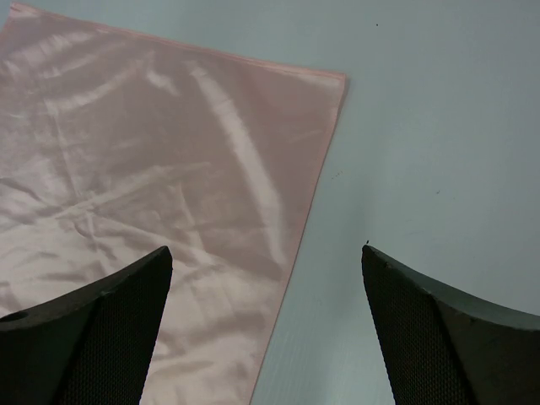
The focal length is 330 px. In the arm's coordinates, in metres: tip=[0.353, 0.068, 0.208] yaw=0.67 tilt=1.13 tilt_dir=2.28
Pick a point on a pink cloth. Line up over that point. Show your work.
Pink cloth: pixel (143, 143)
Going straight down, the gripper lands at: (283, 273)
Offset right in the image ≈ -0.162 m
Offset up in the image ≈ 0.154 m
Image right, in the arm's axes = (cos(yaw), sin(yaw)) = (cos(0.67), sin(0.67)) = (0.784, 0.621)
Image up, in the arm's axes = (-sin(yaw), cos(yaw)) = (-0.621, 0.784)
Move = offset right * image right + offset up * image up = -0.162 * (0.784, 0.621) + 0.154 * (-0.621, 0.784) = (-0.223, 0.020) m
Goal = tip + move = (0.353, 0.068) + (-0.223, 0.020) = (0.130, 0.088) m
Length of the move = sqrt((-0.223)^2 + 0.020^2) = 0.224 m
Lined up to begin with (within 0.02 m)? 0.224 >= 0.02, so no
